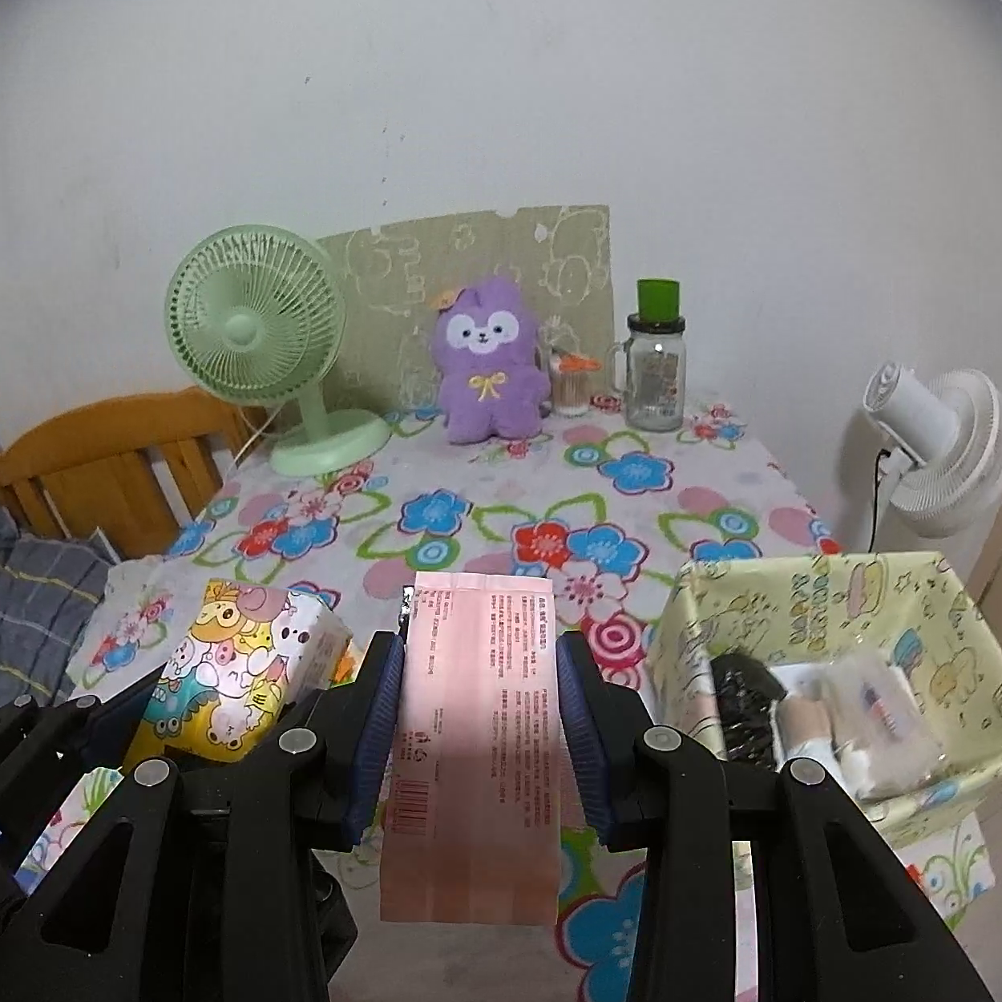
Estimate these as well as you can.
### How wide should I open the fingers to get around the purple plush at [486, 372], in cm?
Close to 13.5 cm.

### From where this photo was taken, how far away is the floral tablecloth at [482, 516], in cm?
I'd say 49.0 cm.

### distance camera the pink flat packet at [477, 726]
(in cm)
Depth: 10.9 cm.

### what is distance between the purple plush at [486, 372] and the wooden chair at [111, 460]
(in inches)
It comes to 30.8 in.

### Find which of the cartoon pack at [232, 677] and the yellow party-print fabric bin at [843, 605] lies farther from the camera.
The yellow party-print fabric bin, I'd say.

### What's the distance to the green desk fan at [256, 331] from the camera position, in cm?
It's roughly 46.3 cm from the lens.

